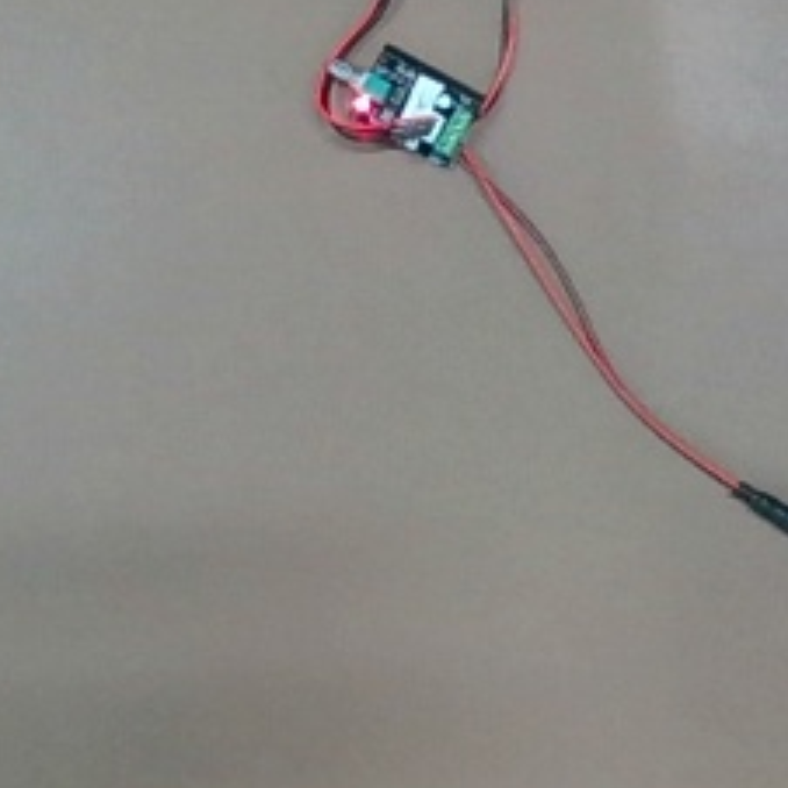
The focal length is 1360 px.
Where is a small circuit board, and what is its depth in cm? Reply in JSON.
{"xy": [420, 102], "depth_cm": 57.4}
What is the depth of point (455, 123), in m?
0.575
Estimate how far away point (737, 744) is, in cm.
60.5
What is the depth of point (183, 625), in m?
0.612
